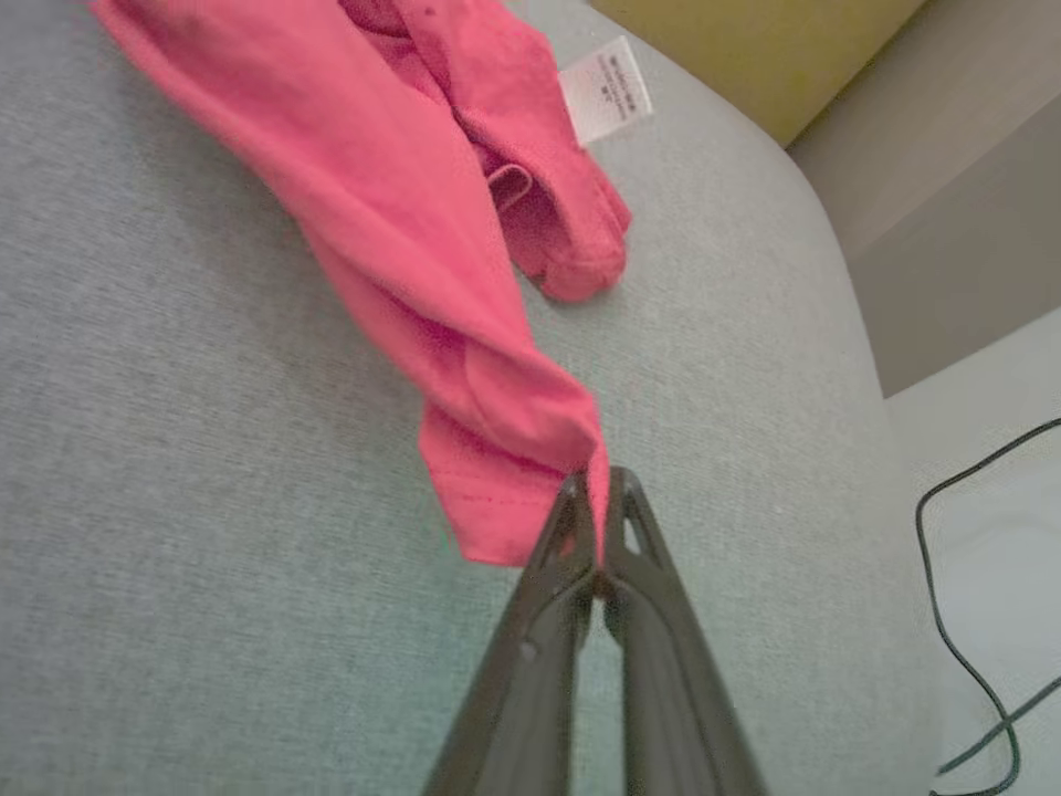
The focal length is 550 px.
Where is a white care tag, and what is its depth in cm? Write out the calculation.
Position in the image: (599, 117)
Edges: (587, 56), (620, 128)
Span in the image = √((620 - 587)² + (128 - 56)²) = 79 px
Physical span ≈ 3.1 cm
Distance from the camera = focal length · physical span / span in the image = 550 · 3.1 / 79 = 21.6 cm
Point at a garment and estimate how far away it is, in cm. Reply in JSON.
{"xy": [384, 103], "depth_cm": 14.7}
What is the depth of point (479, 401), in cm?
12.7
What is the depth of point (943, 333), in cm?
59.4
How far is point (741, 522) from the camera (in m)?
0.231
